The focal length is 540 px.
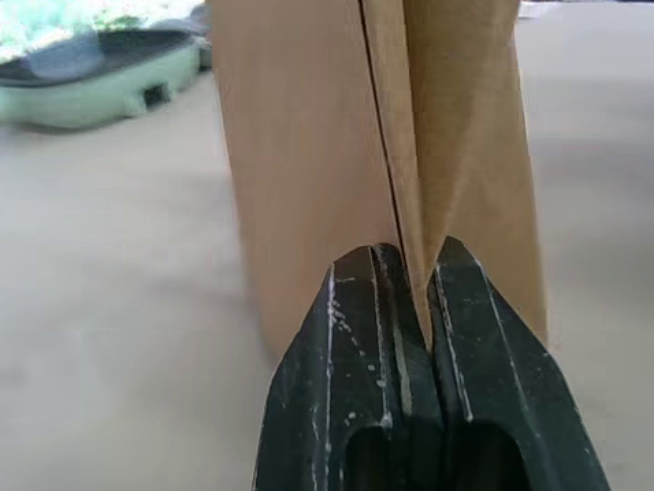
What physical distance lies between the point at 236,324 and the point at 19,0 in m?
0.434

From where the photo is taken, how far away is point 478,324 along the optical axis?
0.067 metres

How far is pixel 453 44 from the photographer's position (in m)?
0.069

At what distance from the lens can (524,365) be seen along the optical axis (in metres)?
0.063

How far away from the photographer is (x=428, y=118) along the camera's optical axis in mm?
71

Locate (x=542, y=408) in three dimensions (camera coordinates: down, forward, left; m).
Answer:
(0.018, 0.058, -0.023)

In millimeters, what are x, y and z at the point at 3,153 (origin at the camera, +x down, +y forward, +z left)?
(-74, 438, 261)

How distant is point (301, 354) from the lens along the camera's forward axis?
0.216 ft

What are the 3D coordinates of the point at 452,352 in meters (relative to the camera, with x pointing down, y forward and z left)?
(0.012, 0.063, -0.015)

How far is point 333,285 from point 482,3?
4.1cm

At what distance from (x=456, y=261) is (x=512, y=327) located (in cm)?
1.2

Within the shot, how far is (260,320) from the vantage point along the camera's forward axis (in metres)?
0.215

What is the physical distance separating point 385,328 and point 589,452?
26 millimetres

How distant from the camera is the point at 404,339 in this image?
0.067m

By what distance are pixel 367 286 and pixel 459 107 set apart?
27mm

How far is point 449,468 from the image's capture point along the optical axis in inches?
2.35

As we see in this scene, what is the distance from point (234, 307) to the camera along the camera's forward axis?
9.11 inches
